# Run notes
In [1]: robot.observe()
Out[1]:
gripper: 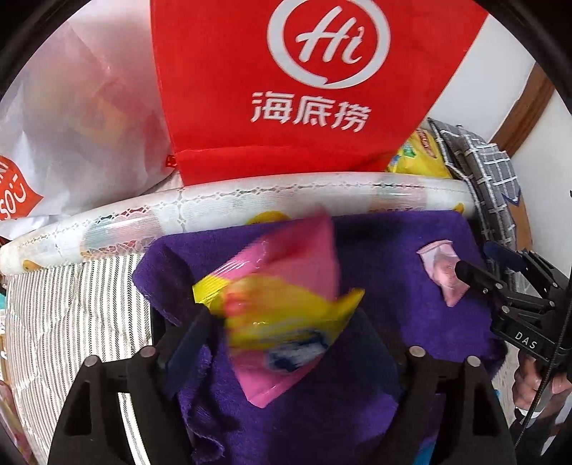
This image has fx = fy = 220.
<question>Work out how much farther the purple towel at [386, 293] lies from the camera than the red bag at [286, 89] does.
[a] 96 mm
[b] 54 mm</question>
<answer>b</answer>
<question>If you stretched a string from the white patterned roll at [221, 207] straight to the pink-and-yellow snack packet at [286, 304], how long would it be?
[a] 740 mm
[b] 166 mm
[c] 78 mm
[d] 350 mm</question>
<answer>c</answer>
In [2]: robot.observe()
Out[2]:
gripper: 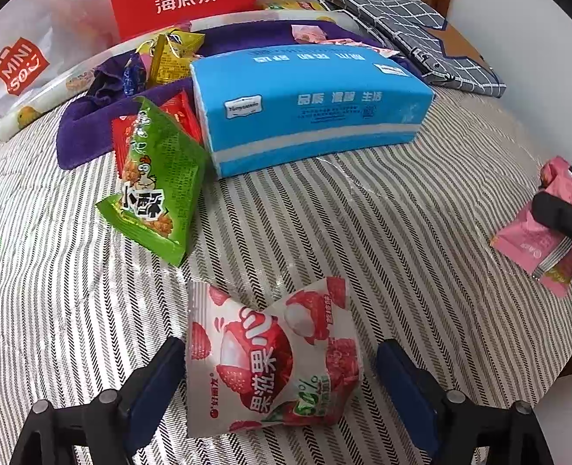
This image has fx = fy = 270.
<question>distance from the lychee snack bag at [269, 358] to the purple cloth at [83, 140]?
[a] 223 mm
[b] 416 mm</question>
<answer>a</answer>
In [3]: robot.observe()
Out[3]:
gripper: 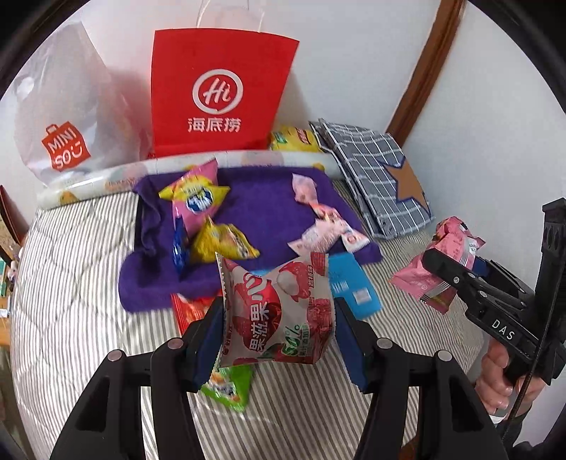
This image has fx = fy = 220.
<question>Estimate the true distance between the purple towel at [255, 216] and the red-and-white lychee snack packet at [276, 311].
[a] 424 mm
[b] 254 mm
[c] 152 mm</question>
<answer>b</answer>
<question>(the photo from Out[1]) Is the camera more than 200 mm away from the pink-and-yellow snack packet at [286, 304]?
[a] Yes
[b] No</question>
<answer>b</answer>
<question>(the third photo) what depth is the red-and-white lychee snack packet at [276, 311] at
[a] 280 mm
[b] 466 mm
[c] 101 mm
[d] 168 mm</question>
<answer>c</answer>
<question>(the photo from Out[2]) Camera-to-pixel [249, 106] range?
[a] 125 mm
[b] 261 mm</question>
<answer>a</answer>
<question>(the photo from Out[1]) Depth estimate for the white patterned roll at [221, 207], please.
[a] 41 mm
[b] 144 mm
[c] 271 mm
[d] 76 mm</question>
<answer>b</answer>
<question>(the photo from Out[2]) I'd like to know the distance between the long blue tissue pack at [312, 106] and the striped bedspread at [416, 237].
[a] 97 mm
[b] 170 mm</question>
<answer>a</answer>
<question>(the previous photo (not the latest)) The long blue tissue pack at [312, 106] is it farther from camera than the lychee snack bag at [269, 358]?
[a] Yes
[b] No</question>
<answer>a</answer>
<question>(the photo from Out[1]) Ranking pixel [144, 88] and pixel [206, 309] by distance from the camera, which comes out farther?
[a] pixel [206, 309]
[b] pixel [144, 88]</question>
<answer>b</answer>
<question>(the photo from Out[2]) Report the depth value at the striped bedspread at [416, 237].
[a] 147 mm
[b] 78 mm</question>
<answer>a</answer>
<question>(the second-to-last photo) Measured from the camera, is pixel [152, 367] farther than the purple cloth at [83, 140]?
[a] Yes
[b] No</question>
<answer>b</answer>
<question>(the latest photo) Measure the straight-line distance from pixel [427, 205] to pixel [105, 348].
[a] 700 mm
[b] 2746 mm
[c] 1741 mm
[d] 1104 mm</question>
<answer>a</answer>
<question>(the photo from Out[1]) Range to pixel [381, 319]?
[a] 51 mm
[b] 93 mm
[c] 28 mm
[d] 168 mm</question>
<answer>d</answer>
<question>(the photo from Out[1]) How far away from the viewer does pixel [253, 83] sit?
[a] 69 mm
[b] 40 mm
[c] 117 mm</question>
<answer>c</answer>
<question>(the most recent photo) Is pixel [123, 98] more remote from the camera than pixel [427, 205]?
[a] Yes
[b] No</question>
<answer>b</answer>
